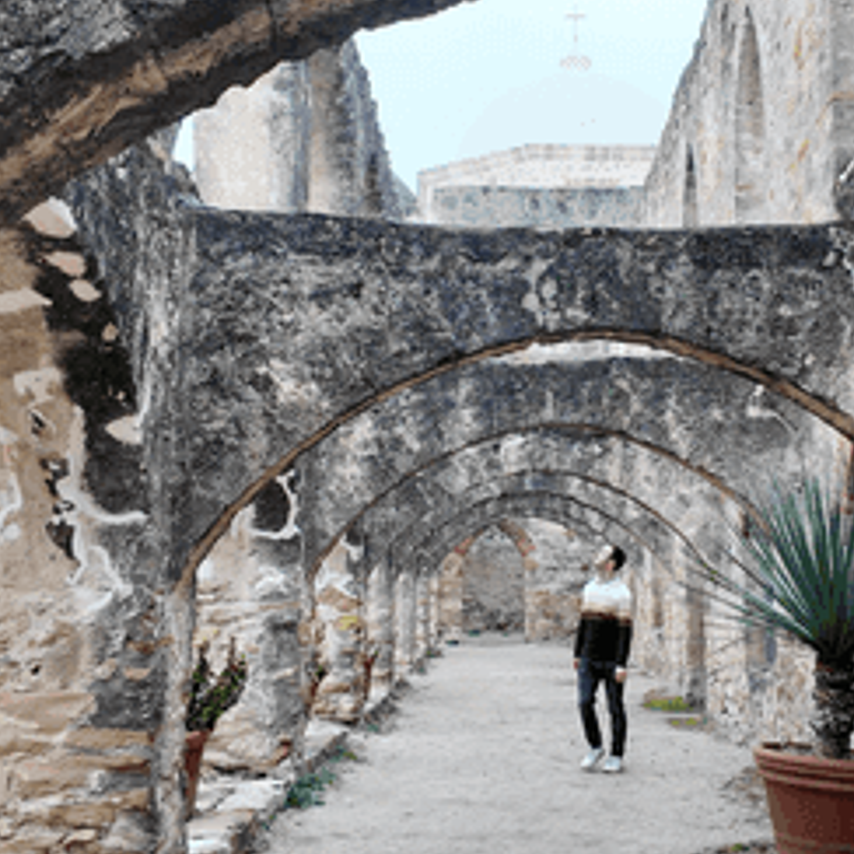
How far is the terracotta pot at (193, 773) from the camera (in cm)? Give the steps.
Edge pixels: (203, 729), (186, 816)
True span ~ 41.1 cm
Span in the image = sqrt((203 - 186)**2 + (816 - 729)**2) = 89 px
Focal length ~ 1380 px
Depth = focal length * true span / span in the image = 1380 * 41.1 / 89 = 637.3 cm
